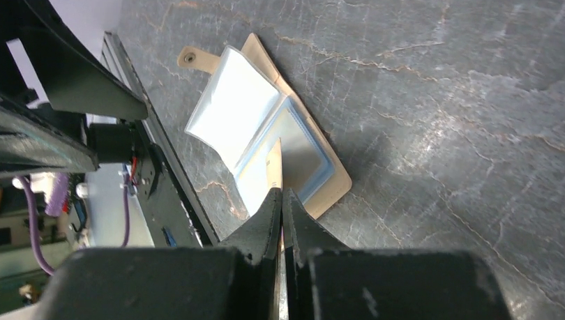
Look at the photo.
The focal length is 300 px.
Report the depth value at the spot at pixel (326, 198). Reply in plain English. Answer: Looks like 19.6 centimetres.
Tell me the distance from the camera to the spot at pixel (234, 97). Reply in plain English. Answer: That's 23.9 centimetres.
If you stretched a string from the spot at pixel (381, 219) straight to the spot at pixel (411, 113), how long would it be? Reply in plain English. Answer: I'd say 6.2 centimetres.
How far from the spot at pixel (342, 143) is the spot at pixel (234, 97)? Reply in plain English. Answer: About 9.8 centimetres.
